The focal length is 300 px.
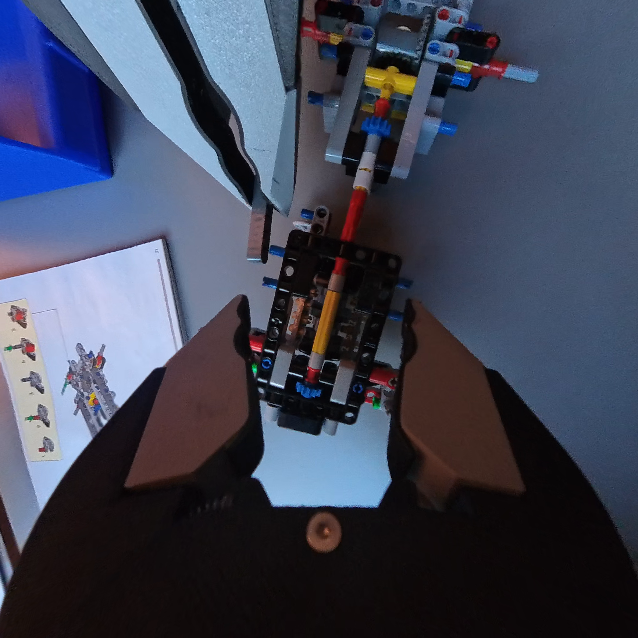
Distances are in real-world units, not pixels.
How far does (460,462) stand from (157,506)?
0.06m

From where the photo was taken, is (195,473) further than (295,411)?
No

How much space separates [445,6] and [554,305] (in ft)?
0.53

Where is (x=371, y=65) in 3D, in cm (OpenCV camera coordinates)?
(2.7, -12.7, 15.0)

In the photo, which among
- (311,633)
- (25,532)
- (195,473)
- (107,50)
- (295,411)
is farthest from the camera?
(25,532)

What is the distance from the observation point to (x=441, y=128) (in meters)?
0.15

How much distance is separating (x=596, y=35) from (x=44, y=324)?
0.42 meters

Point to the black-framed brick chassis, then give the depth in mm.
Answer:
(333, 328), 146 mm

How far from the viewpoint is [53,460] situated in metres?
0.27

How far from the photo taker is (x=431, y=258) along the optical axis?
0.591ft

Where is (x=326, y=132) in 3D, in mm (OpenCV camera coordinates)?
(5, -112, 181)

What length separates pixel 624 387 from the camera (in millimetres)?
159

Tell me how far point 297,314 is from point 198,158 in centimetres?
8.0

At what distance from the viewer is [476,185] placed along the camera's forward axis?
17.0 cm

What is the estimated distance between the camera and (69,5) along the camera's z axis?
0.301 ft

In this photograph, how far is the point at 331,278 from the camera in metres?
0.14

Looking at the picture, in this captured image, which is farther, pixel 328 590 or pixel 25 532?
pixel 25 532

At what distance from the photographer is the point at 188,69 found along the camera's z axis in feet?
0.34
